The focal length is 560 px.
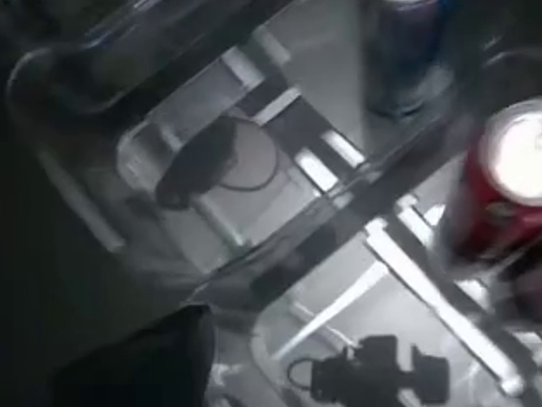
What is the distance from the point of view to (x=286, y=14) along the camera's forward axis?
1.461ft

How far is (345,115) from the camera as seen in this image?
0.415m

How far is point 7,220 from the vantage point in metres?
0.438

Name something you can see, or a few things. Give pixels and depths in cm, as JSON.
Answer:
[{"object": "silver-blue can", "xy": [407, 0], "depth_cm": 27.5}]

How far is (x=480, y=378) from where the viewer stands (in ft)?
1.150

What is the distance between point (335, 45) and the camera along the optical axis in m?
0.431

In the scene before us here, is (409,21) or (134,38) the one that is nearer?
(409,21)

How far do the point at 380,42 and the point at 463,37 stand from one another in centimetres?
13.2

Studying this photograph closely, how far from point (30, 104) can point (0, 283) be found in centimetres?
14.6

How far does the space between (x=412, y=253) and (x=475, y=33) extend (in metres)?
0.178

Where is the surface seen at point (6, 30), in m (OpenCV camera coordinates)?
(-0.206, -0.136, 0.483)

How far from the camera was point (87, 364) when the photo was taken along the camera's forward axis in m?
0.081

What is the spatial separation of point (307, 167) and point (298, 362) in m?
0.139

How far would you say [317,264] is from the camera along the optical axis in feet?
1.277

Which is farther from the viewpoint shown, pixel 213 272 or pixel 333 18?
pixel 333 18

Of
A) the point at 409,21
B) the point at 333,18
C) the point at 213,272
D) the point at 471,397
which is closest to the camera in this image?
the point at 409,21

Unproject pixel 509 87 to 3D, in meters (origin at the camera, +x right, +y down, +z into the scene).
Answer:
(0.178, -0.087, 0.399)

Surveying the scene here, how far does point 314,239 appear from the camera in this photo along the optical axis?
15.52 inches
